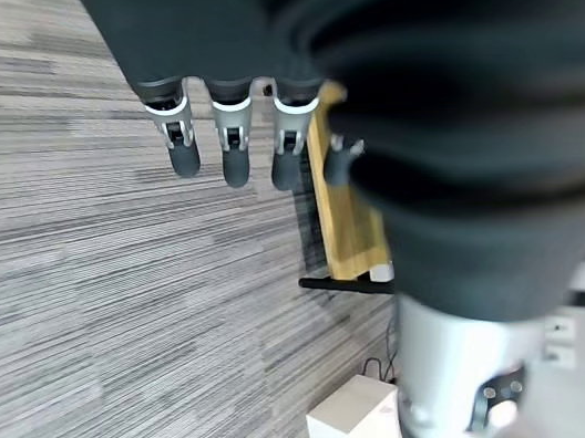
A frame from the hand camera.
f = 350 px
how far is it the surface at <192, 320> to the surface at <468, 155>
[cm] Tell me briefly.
67.7 cm
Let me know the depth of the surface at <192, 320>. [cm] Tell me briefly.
Somewhere near 65.1 cm.
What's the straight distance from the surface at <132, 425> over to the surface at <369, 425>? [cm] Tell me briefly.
Straight line: 54.4 cm.
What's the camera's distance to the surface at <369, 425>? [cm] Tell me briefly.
Roughly 81.7 cm.
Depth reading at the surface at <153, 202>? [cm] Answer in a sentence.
The camera is 61.2 cm from the surface at <153, 202>.
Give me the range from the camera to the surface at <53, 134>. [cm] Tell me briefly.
Maybe 51.2 cm.
